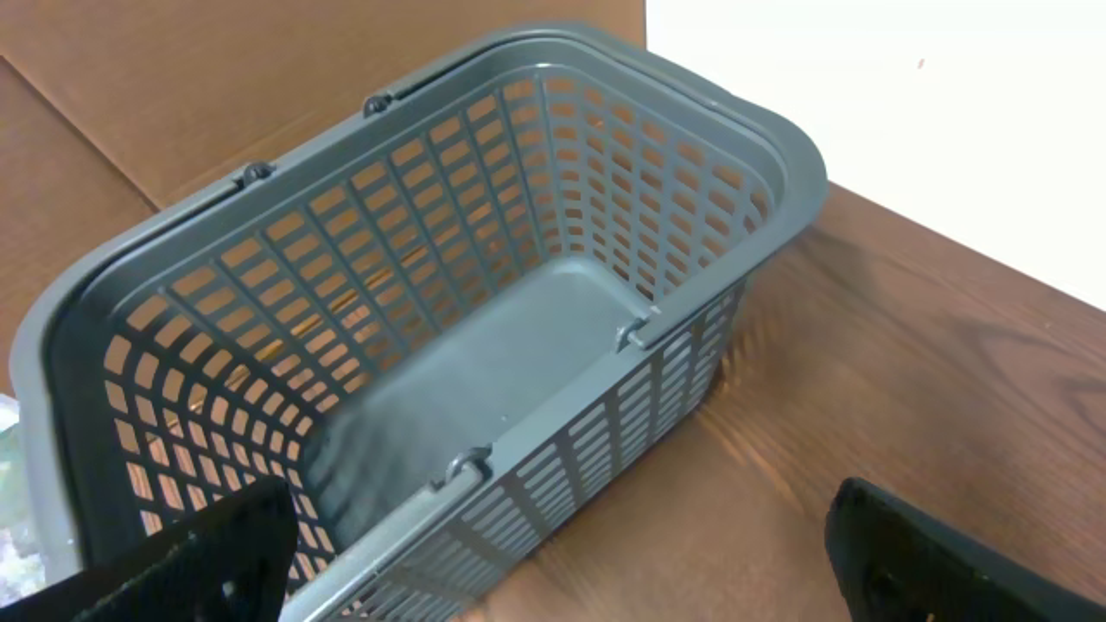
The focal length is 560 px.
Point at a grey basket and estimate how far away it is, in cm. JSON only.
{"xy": [412, 325], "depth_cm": 54.8}
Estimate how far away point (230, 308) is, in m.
0.410
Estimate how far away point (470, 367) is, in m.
0.577
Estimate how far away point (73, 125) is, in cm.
43.9
